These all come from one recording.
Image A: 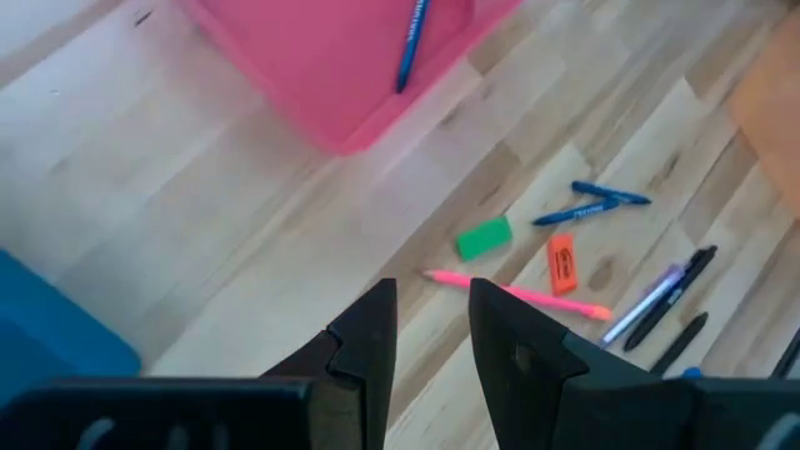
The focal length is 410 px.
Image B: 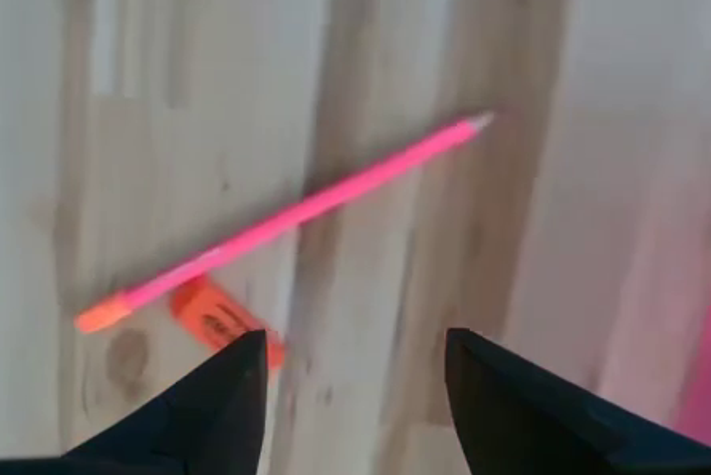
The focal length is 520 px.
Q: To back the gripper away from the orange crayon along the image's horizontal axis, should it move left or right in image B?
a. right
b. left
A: a
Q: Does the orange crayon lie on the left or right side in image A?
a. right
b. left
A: a
